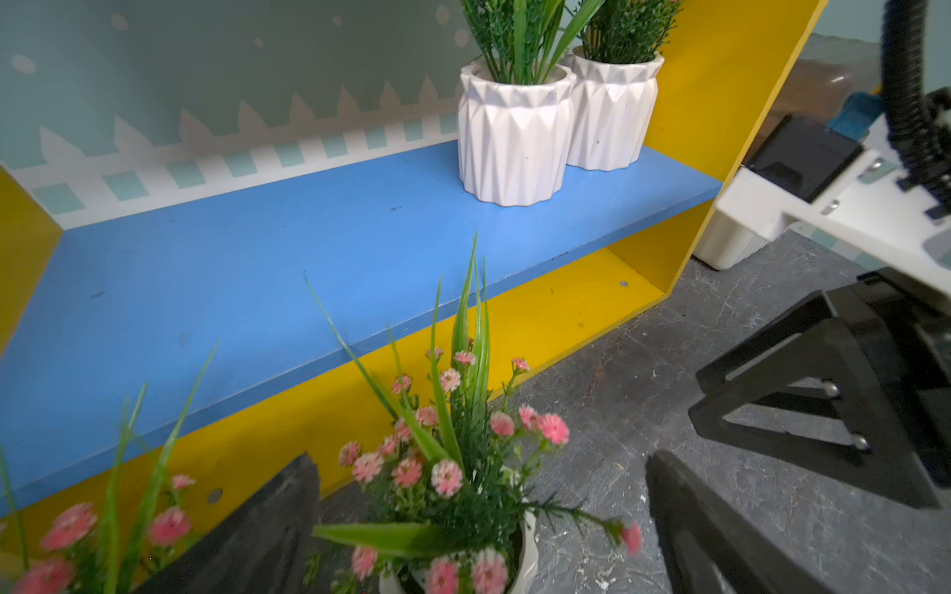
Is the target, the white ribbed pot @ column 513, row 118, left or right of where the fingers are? Confirmed: right.
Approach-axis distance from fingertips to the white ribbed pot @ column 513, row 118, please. Around 7.5 inches forward.
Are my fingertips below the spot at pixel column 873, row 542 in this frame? No.
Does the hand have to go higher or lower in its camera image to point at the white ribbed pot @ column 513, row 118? Camera frame says up.
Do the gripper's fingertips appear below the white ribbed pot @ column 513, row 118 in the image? Yes.
